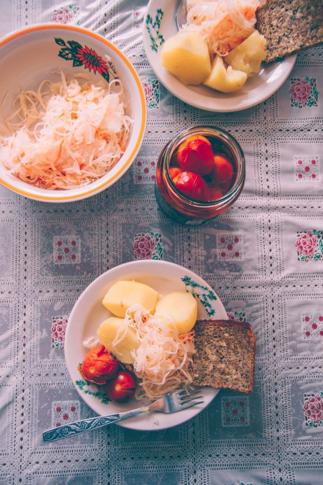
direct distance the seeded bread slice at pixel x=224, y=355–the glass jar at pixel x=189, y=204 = 19.6 centimeters
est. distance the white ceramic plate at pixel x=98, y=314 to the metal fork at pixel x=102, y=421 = 12.4 centimeters
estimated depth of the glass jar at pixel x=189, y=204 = 56.6 centimeters
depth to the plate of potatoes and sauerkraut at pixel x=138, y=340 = 60.4 centimeters
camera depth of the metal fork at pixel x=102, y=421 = 61.1 centimeters
